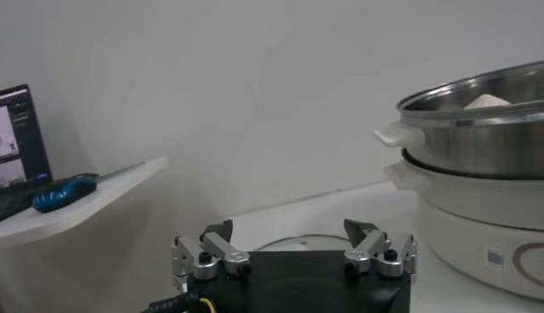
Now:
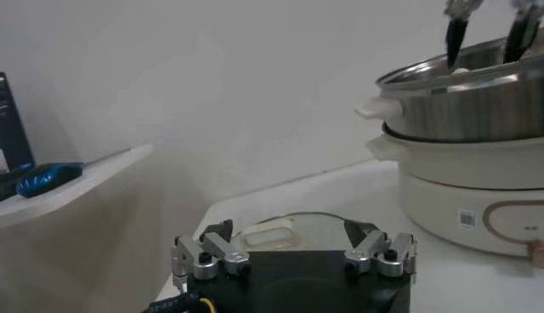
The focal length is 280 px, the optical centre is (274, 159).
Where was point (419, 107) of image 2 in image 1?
[443, 138]
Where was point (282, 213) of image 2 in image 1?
[296, 234]
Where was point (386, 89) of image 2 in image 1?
[407, 116]
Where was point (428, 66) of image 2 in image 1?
[453, 89]
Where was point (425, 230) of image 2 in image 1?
[446, 263]
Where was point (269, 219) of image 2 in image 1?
[280, 239]
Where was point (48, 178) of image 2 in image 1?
[63, 194]
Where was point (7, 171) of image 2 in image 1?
[24, 180]
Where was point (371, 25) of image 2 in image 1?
[389, 45]
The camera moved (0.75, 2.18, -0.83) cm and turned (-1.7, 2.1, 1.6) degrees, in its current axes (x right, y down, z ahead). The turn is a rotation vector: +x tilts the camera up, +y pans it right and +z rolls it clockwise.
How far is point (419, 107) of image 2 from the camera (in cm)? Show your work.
Match in image 1: (443, 138)
Lens distortion: small
With the camera's turn undone = (443, 138) rotated by (1.7, -2.1, -1.6) degrees = (429, 126)
Parallax in y = 126 - 107 = 19 px
Pixels from centre = 126 - 159 = -33 px
Depth = (focal length × move down - pixels from centre × move ahead) / parallax = (280 × 2.18 - (-33) × (-0.83)) / 19 = (610.4 - 27.39) / 19 = 583.01 / 19 = 30.7 cm
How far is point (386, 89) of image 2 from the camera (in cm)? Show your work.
Match in image 1: (407, 116)
Lens distortion: small
With the camera's turn undone = (407, 116) rotated by (1.7, -2.1, -1.6) degrees = (394, 105)
Parallax in y = 105 - 89 = 16 px
Pixels from centre = 105 - 159 = -54 px
Depth = (focal length × move down - pixels from centre × move ahead) / parallax = (280 × 2.18 - (-54) × (-0.83)) / 16 = (610.4 - 44.82) / 16 = 565.58 / 16 = 35.3 cm
